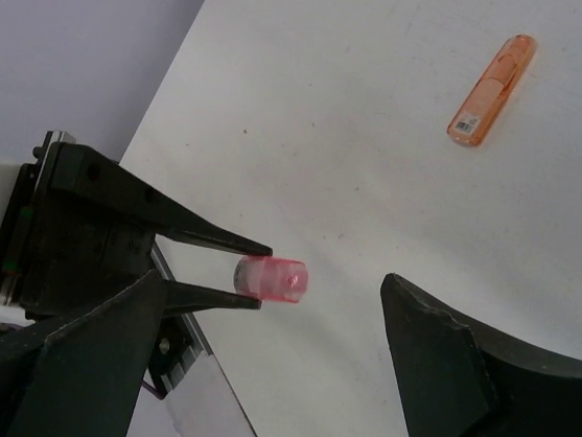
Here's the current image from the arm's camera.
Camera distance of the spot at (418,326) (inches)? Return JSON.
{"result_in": 4.2}
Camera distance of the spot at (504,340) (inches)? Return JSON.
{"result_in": 3.4}
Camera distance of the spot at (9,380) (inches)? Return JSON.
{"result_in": 2.6}
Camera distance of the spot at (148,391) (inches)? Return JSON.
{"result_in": 20.9}
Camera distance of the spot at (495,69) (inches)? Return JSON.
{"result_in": 12.0}
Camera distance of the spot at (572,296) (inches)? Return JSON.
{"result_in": 10.0}
